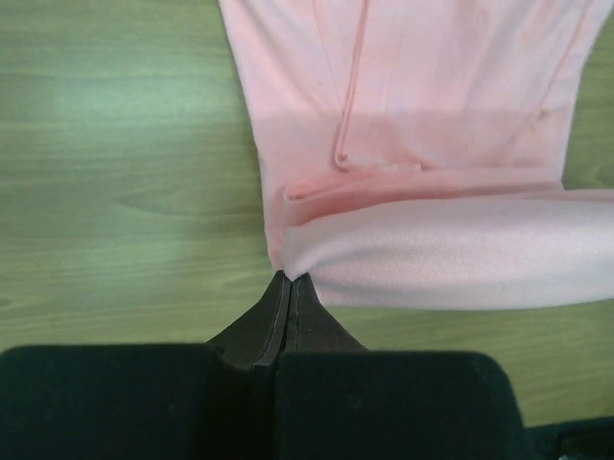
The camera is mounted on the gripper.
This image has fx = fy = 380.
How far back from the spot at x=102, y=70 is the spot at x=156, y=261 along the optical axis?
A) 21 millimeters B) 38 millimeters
B)
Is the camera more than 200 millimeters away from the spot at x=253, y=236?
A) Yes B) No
A)
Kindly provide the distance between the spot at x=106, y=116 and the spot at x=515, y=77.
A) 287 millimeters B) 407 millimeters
A)
